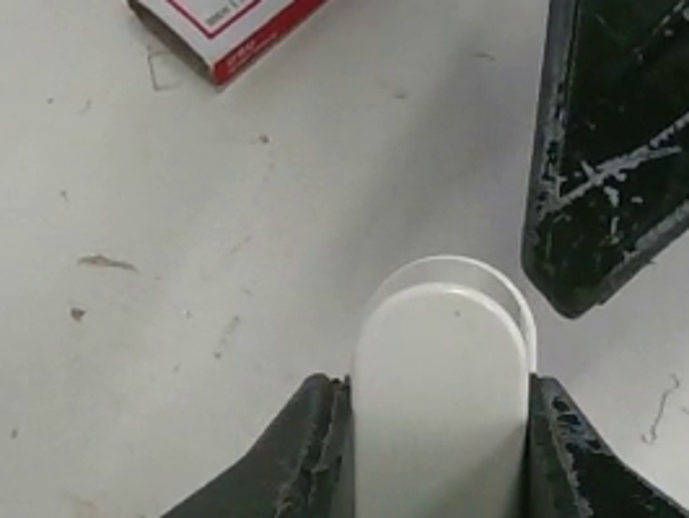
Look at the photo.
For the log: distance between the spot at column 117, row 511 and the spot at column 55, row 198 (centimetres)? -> roughly 9.2 cm
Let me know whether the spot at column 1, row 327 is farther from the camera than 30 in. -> no
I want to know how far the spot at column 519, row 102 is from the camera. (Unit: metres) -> roughly 0.306 m
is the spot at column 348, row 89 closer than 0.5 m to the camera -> yes
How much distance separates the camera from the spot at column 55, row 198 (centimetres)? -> roughly 29.9 cm
